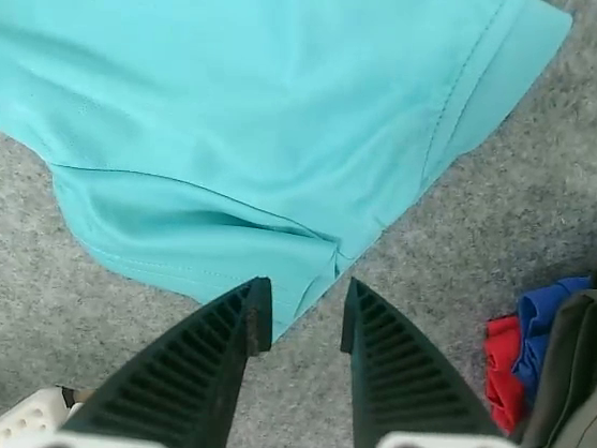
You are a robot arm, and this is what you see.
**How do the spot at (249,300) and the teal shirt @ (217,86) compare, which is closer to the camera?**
spot at (249,300)

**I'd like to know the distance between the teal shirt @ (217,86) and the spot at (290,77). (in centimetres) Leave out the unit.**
3.2

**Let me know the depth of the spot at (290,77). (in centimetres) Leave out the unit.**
20.8

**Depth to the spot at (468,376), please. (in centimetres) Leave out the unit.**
27.1

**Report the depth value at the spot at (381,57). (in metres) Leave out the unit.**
0.206

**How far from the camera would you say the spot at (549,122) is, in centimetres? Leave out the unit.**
21.8

